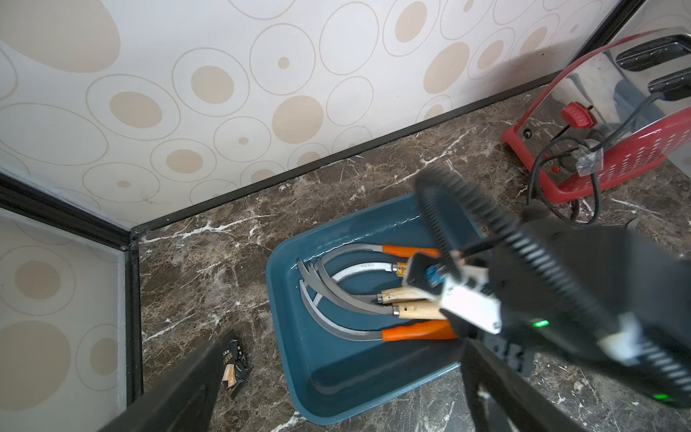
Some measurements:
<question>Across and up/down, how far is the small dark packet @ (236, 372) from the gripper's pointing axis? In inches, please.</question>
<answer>left by 6.5 inches, down by 11.3 inches</answer>
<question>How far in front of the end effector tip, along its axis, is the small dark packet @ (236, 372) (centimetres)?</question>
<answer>17.0 centimetres</answer>
